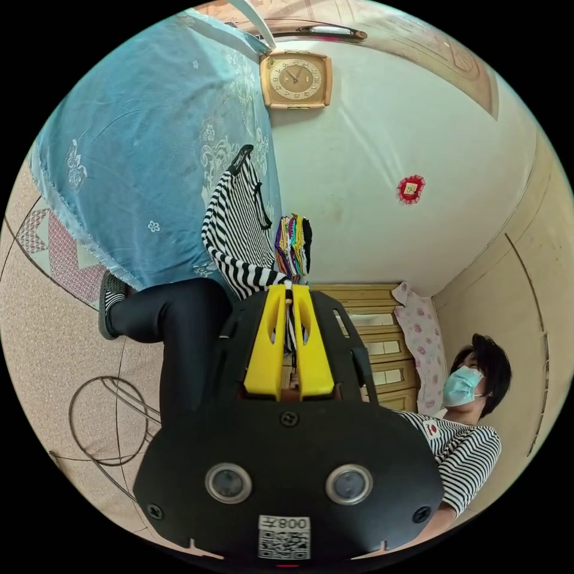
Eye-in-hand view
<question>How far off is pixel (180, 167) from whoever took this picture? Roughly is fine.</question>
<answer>The z-distance from the camera to pixel (180, 167) is 0.22 m.</answer>
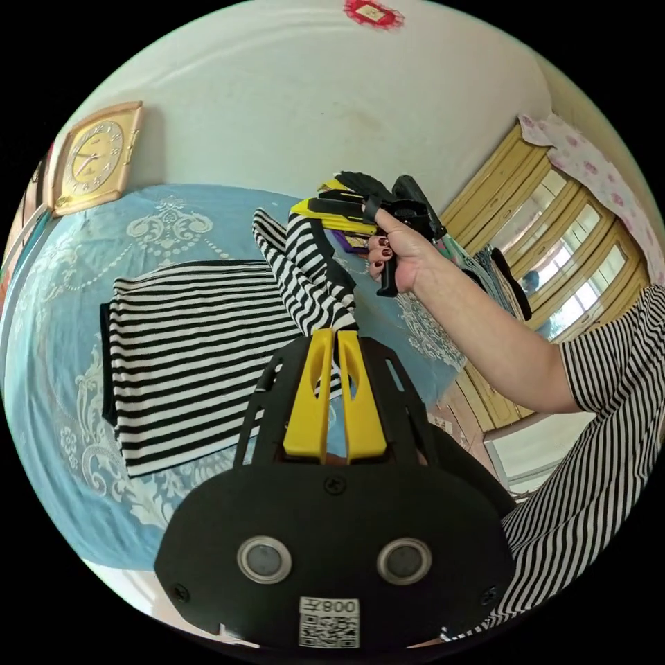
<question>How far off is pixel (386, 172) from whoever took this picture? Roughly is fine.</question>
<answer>The z-distance from the camera to pixel (386, 172) is 0.99 m.</answer>
